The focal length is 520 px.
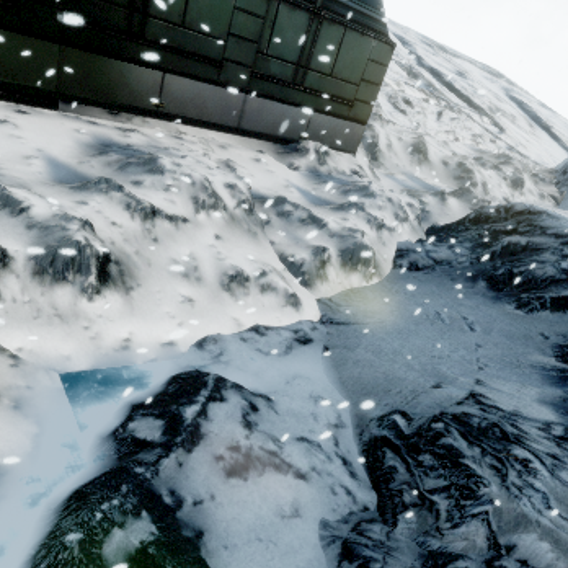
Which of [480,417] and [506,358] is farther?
[506,358]

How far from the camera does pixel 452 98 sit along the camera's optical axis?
31547 mm

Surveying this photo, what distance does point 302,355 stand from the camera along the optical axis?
23.3 ft

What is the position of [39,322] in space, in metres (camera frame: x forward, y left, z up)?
(5.71, 2.58, -0.45)

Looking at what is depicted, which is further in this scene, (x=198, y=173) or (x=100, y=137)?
(x=100, y=137)

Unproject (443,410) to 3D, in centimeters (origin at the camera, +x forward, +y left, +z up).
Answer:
(603, -192, -153)

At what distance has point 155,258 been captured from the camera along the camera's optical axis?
7.06 metres

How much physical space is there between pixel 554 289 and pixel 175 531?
8071mm

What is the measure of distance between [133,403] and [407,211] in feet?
27.2

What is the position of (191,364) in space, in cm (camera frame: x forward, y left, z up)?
(619, 108, -99)

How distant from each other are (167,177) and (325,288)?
9.63 ft

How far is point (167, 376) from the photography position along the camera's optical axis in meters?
5.97

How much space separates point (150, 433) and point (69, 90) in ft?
23.8

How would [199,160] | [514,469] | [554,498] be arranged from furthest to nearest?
1. [199,160]
2. [514,469]
3. [554,498]

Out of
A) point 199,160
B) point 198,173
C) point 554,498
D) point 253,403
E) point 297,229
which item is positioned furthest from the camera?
point 199,160

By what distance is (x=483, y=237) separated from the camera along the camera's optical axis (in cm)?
1148

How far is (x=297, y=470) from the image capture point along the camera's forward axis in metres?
4.94

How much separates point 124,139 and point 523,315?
295 inches

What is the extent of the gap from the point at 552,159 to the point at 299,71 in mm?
24795

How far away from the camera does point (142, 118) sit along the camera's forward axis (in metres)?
11.2

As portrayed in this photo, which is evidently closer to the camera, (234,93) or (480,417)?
(480,417)

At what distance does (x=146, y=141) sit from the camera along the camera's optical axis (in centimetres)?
1006

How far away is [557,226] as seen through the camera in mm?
11410
